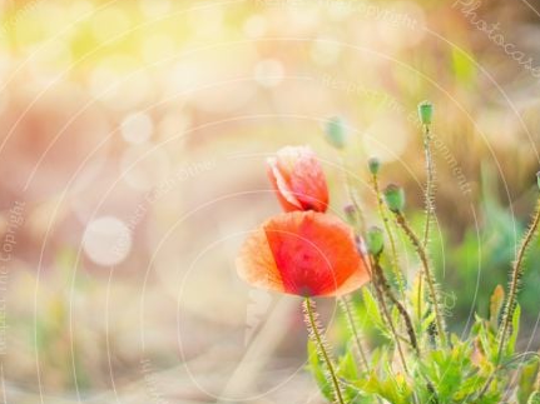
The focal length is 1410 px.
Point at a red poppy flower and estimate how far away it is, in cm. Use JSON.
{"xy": [303, 257], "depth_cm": 73.1}
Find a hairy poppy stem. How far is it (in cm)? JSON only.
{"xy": [332, 375], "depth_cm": 73.9}
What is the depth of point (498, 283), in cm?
83.7
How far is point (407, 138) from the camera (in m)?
0.86
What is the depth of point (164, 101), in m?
0.87
